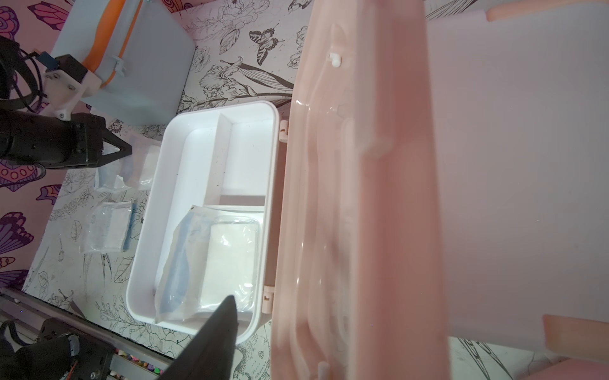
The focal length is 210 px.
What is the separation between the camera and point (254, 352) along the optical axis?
29.5 cm

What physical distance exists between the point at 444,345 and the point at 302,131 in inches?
7.04

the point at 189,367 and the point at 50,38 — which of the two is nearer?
the point at 189,367

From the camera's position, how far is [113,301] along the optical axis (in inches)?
15.68

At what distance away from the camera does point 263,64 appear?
425 millimetres

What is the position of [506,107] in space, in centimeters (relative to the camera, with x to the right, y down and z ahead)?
(13.0, -4.6, 13.4)

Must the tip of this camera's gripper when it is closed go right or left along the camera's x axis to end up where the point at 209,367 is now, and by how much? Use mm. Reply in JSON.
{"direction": "left", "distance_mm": 29}

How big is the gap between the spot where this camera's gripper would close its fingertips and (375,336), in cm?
4.2

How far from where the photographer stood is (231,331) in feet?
0.278

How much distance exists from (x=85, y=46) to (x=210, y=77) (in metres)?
0.195

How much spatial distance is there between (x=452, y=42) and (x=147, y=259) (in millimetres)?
356

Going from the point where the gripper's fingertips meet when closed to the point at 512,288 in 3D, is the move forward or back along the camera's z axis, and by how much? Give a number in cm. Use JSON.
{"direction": "forward", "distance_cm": 1.9}

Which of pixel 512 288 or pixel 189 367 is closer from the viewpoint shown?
pixel 189 367

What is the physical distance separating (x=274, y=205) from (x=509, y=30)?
21.4 cm

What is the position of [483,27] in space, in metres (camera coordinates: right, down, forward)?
(0.130, -0.104, 0.150)

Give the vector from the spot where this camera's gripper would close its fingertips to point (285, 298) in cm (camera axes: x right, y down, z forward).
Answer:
(-1.2, 3.9, 8.8)

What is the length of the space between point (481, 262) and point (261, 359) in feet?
0.954

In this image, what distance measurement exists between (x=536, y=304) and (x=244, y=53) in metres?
0.524

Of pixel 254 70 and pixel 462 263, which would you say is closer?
pixel 462 263

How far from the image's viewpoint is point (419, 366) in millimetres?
59

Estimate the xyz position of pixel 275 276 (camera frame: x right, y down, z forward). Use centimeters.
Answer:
(-2.2, 8.0, 20.1)

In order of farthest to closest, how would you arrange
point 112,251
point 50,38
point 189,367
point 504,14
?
1. point 50,38
2. point 112,251
3. point 504,14
4. point 189,367

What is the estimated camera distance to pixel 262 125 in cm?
26.9

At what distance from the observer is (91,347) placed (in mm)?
374

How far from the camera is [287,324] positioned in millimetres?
176

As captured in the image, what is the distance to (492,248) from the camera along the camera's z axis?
0.120 m

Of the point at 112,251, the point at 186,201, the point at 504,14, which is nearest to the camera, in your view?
the point at 504,14
